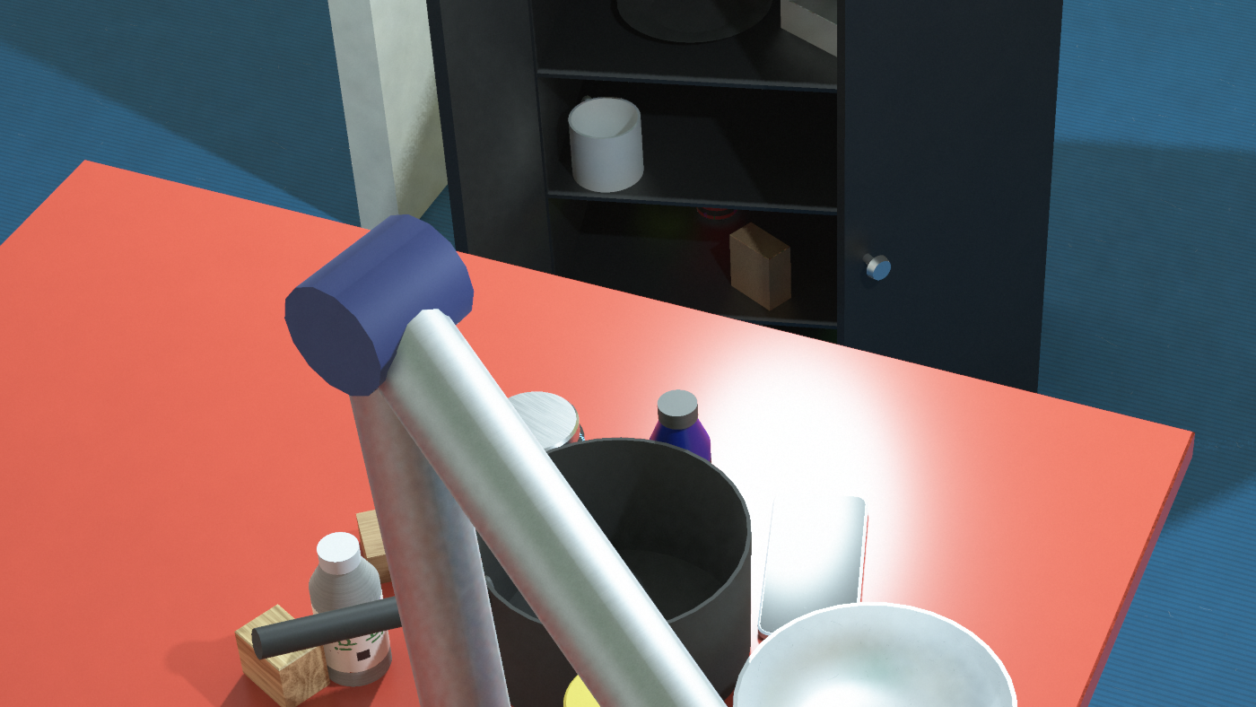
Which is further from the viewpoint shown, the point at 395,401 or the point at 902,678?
the point at 902,678

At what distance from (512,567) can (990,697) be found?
2.222ft

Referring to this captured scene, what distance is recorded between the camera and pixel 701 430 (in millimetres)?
1974

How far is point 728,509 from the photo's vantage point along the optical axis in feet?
6.35

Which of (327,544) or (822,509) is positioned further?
(822,509)

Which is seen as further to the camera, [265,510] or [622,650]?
[265,510]

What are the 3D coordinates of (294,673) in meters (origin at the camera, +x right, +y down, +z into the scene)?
(-0.240, 0.230, 1.908)

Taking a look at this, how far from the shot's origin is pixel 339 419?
2166 millimetres

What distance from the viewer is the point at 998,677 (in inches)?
72.66

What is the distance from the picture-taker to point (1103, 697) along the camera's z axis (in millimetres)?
2935

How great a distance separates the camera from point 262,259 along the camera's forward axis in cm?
233.2

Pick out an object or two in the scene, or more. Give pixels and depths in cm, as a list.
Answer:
- bottle [346, 589]: 188.5 cm
- block [285, 670]: 190.0 cm

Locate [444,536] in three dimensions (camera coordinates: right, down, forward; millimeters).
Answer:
(-95, 94, 1371)

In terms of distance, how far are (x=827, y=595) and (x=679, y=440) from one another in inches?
6.31

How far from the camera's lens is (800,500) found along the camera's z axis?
205.4 cm

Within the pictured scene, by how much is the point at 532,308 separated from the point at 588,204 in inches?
44.29

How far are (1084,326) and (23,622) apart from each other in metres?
1.77

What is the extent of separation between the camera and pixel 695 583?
199.7cm
